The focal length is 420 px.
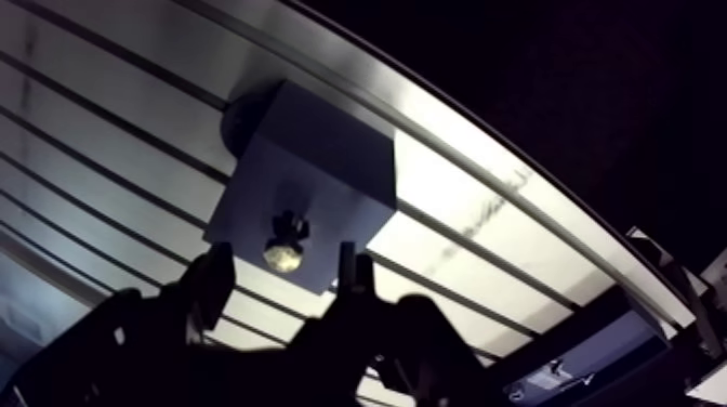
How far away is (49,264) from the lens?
34.8 centimetres

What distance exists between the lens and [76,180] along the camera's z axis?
0.279 meters

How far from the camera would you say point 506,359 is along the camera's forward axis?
0.387m

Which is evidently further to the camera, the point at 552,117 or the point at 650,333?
the point at 552,117

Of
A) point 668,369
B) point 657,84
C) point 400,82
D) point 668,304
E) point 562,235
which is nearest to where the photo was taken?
point 400,82

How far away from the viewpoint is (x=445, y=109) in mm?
232

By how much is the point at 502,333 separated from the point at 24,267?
1.641 ft

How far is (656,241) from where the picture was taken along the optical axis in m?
1.474

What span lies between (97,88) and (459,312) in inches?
13.12

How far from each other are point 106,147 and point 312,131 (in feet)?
0.565

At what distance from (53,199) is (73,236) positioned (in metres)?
0.045

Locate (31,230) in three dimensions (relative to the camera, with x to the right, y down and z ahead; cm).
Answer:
(-32.8, 1.5, 32.0)

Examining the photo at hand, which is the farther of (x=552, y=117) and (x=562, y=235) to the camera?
(x=552, y=117)

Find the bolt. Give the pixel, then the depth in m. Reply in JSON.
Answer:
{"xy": [283, 253], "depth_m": 0.179}

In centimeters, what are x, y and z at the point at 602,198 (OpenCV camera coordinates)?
(91.6, -6.1, 137.2)

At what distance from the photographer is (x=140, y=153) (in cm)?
26.1

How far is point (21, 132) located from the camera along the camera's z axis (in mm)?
251

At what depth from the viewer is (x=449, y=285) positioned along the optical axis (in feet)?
1.057
